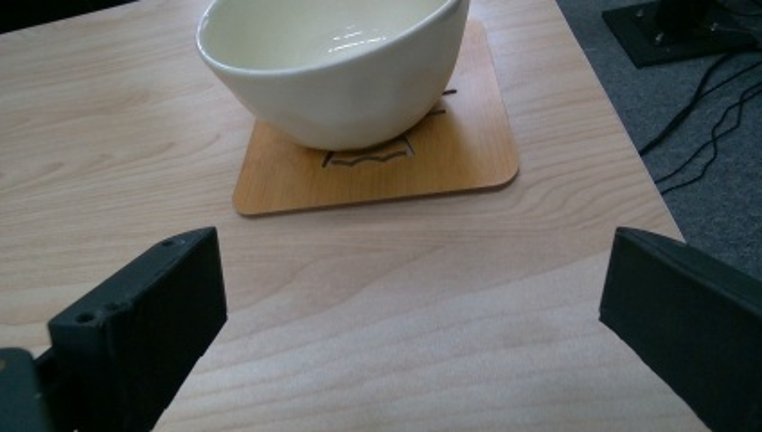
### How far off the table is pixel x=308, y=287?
0.000 m.

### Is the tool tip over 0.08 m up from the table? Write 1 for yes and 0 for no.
0.

